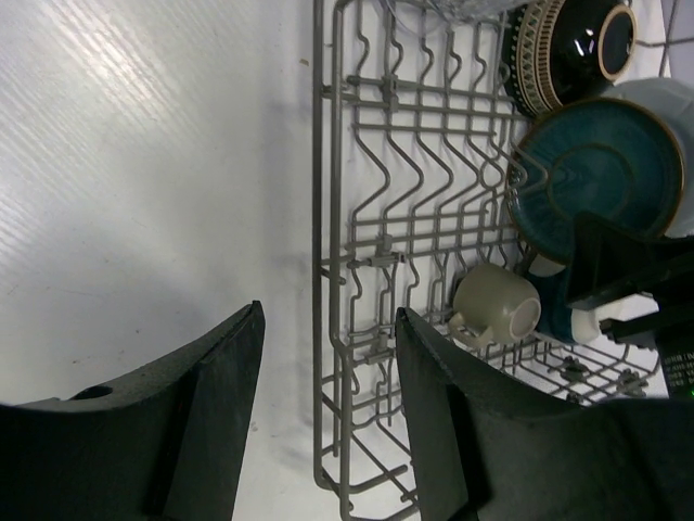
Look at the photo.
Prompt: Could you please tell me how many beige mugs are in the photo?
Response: There is one beige mug.

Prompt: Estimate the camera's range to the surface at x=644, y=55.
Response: ~18.8 inches

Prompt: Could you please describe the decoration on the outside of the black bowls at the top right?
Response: They have light-coloured bands with a repeating geometric pattern on them.

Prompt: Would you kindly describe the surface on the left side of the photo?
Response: It is a smooth, pale grey or white surface with a slight sheen and a few small specks.

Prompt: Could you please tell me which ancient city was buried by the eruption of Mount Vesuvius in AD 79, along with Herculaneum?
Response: Pompeii

